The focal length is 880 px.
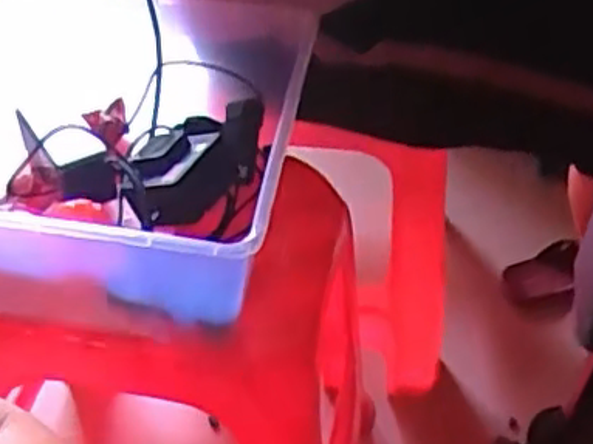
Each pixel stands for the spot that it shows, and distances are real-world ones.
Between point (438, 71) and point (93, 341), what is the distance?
0.404 meters

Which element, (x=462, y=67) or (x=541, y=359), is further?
(x=541, y=359)

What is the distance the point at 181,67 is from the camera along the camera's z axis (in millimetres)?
824

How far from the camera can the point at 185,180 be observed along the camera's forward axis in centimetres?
73.3

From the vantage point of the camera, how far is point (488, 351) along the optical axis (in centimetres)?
135.2

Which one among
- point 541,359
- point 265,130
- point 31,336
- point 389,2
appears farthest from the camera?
point 541,359

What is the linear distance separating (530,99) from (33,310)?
20.51 inches

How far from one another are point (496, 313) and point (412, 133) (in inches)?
20.27

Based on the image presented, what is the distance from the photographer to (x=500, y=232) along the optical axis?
5.680 feet

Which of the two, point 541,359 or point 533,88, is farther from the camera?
point 541,359

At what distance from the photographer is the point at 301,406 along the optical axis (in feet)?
2.479

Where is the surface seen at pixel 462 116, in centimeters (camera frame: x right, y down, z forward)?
(17.0, -10.9, 91.2)

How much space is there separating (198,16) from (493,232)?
106.7cm

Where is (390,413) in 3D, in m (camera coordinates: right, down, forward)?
(0.127, 0.259, 1.198)

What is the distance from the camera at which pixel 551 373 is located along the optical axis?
1314 mm

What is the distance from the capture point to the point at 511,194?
5.462 ft

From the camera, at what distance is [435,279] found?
1121 mm

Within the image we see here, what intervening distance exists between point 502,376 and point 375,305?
1.079 ft

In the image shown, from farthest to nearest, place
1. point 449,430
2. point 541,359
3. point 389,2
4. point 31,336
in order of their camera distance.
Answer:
point 541,359, point 449,430, point 389,2, point 31,336

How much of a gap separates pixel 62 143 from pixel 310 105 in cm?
25.5

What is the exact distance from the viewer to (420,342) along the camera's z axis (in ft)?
3.837

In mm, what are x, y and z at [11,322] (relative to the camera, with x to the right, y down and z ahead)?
(-233, 82, 713)
